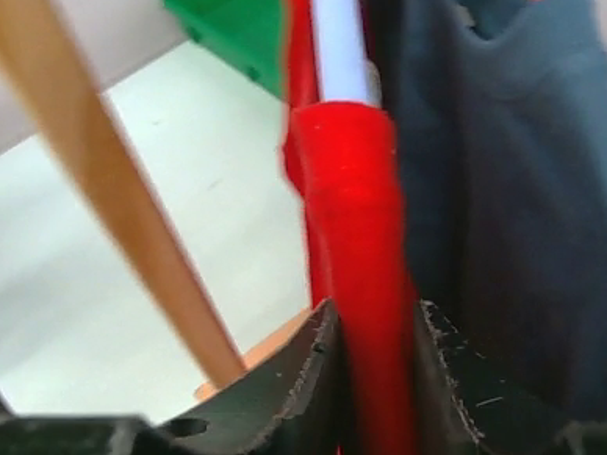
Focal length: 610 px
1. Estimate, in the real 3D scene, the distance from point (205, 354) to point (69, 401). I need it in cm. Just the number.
44.8
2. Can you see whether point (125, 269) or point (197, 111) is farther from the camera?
point (197, 111)
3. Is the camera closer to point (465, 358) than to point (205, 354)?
Yes
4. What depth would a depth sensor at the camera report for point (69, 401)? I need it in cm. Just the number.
63.9
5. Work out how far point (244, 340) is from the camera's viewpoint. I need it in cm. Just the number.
65.1
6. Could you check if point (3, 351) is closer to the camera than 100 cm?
Yes
